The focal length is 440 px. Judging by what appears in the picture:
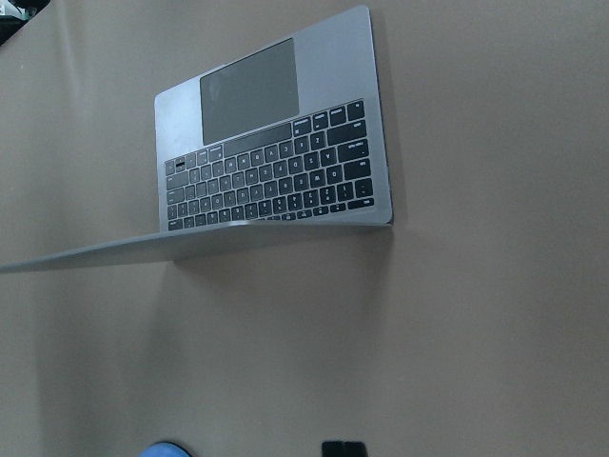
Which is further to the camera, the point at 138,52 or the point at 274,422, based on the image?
the point at 138,52

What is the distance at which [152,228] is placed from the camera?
57.1 centimetres

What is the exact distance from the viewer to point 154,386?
552mm

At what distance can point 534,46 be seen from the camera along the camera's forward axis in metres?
0.343

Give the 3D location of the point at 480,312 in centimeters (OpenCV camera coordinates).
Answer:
(14.0, 6.9, 35.3)

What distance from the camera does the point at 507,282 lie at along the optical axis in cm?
34.4

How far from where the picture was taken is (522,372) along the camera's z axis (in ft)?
1.097

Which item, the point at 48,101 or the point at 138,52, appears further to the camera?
the point at 48,101

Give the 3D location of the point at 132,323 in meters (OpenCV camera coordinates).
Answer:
(-0.229, 0.127, 0.583)

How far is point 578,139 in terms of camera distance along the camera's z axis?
32.4 cm

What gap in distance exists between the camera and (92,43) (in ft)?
2.204

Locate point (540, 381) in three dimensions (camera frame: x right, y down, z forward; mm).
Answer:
(175, 115, 327)

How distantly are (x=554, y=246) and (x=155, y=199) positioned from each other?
0.455m

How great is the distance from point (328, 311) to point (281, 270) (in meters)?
0.069

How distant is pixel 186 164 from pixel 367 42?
0.254 meters

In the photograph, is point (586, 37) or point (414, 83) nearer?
point (586, 37)

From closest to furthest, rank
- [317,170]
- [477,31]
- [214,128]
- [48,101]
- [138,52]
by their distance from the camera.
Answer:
[477,31] < [317,170] < [214,128] < [138,52] < [48,101]

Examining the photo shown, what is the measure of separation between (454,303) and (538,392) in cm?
8.7

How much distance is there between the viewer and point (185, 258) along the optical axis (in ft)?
1.696

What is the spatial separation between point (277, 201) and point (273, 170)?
0.033m

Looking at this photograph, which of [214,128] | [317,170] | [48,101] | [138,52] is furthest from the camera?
[48,101]

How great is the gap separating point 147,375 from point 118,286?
128 millimetres

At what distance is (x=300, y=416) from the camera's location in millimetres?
437
